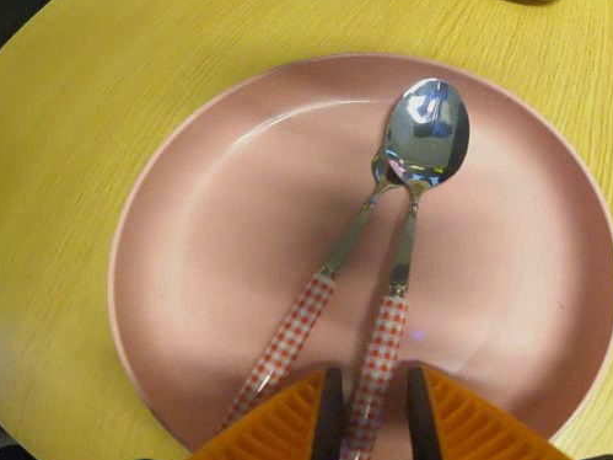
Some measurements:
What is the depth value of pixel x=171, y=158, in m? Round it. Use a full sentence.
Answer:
The distance from the camera to pixel x=171, y=158 is 0.16 meters.
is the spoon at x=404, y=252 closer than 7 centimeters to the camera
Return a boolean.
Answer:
False
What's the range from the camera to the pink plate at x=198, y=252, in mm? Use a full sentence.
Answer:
The distance between the lens and the pink plate at x=198, y=252 is 170 millimeters.
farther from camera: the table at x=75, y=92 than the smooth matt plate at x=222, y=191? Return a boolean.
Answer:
True
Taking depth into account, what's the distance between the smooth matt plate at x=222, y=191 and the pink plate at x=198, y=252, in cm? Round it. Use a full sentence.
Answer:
The straight-line distance between the smooth matt plate at x=222, y=191 and the pink plate at x=198, y=252 is 3 centimeters.
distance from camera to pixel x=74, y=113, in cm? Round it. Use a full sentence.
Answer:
Along the camera's viewing axis, pixel x=74, y=113 is 23 centimeters out.
